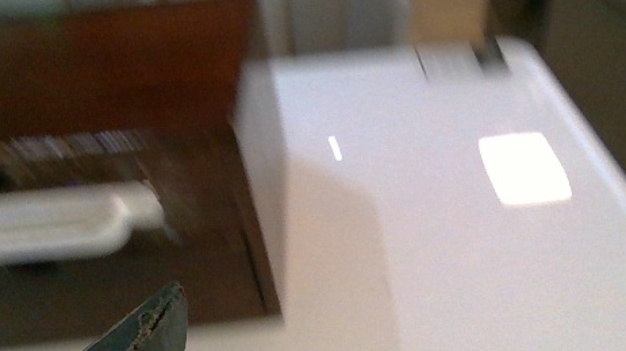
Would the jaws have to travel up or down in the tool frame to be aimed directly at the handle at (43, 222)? down
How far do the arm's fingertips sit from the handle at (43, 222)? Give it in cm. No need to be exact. 33 cm
